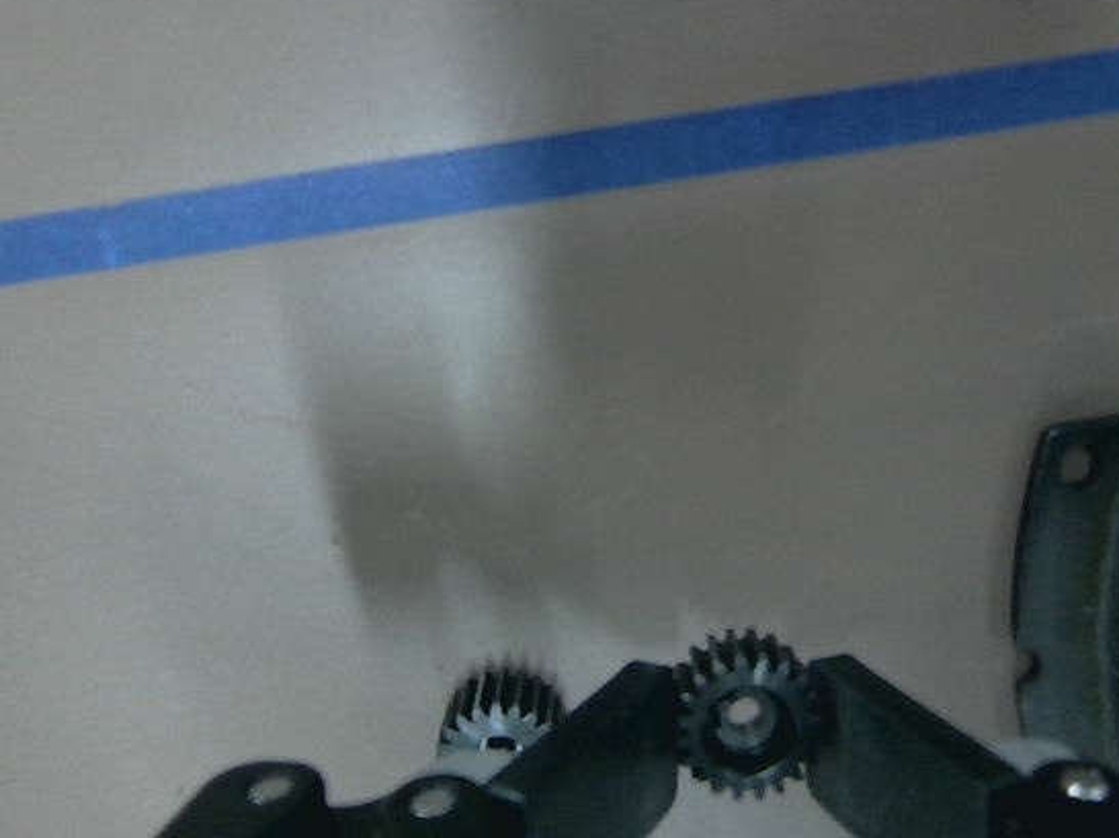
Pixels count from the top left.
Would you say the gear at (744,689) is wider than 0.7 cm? yes
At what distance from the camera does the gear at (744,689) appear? 13 cm
